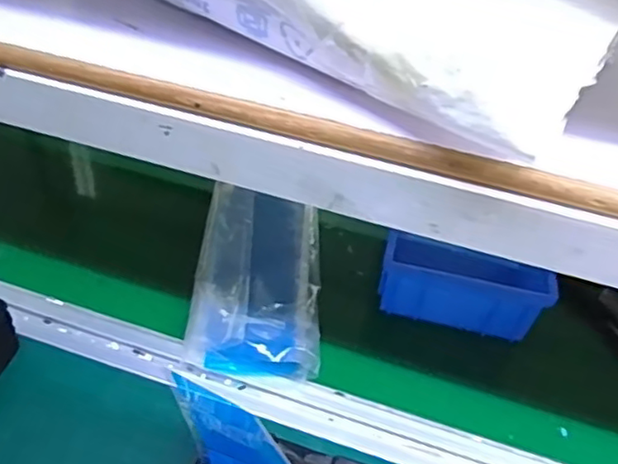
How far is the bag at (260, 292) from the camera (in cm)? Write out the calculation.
Edges: (249, 190), (249, 377)
Actual size ~ 16.6 cm
Apparent size = 377 - 190 = 187 px
Focal length ~ 640 px
Distance = focal length * actual size / apparent size = 640 * 16.6 / 187 = 56.8 cm
